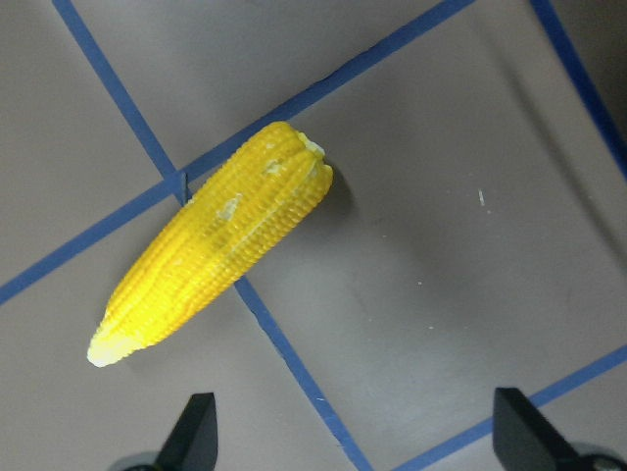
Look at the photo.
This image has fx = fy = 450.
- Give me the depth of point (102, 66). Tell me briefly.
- The camera is 10.7 inches from point (102, 66).
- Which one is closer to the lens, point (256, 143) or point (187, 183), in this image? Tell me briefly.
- The closer one is point (256, 143).
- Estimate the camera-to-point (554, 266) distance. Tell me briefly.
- It's 11.1 inches away.
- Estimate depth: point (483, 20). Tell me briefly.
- About 10.3 inches.
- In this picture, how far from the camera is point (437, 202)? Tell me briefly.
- It's about 11.0 inches away.
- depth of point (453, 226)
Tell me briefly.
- About 11.0 inches.
